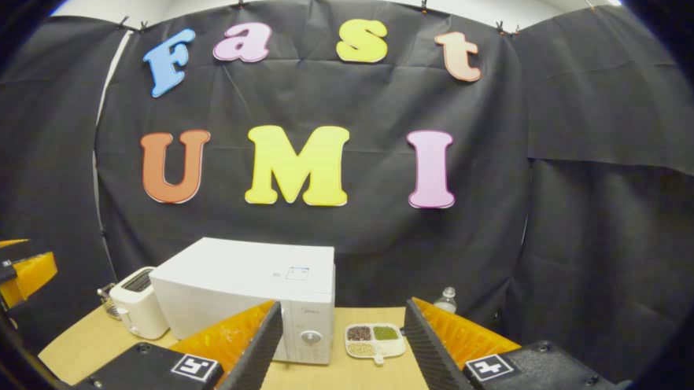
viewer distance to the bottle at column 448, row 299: 52cm
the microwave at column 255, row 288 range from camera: 43cm
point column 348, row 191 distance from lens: 83cm
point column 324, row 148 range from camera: 82cm
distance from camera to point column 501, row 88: 77cm
